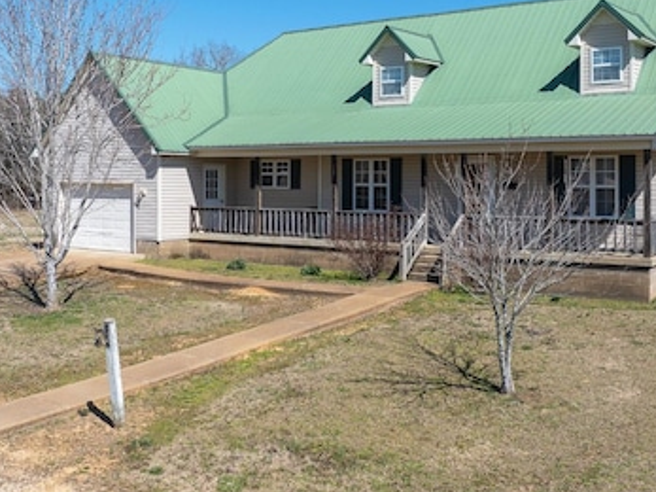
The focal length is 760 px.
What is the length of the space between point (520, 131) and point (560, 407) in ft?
32.8

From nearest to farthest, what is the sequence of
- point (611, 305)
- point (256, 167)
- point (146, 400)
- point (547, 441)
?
point (547, 441) → point (146, 400) → point (611, 305) → point (256, 167)

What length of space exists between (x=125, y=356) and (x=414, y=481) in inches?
233

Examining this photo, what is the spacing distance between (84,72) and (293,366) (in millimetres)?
8710

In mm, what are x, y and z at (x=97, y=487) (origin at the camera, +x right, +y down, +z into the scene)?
(-2029, 2104, 6848)

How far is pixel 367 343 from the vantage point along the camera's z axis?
39.8ft

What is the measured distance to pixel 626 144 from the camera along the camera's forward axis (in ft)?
53.8

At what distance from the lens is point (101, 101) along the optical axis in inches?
766

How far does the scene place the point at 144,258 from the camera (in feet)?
75.7

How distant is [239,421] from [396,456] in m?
1.92

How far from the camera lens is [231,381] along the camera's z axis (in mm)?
9967

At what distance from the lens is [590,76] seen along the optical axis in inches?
741

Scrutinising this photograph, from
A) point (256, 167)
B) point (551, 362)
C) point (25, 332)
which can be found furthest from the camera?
point (256, 167)

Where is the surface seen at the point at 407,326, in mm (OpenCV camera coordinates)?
(1391, 1391, 13511)

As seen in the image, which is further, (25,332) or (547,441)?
(25,332)

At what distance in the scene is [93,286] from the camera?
59.2 feet

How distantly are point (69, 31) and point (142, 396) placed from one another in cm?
817

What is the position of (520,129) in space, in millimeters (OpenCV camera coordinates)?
(4531, -2743, 17703)

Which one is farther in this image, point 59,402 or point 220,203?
point 220,203

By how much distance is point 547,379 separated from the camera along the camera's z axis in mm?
10029

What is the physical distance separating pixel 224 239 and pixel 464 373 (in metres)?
13.6

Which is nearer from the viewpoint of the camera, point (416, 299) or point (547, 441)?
point (547, 441)

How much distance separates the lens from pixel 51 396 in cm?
918
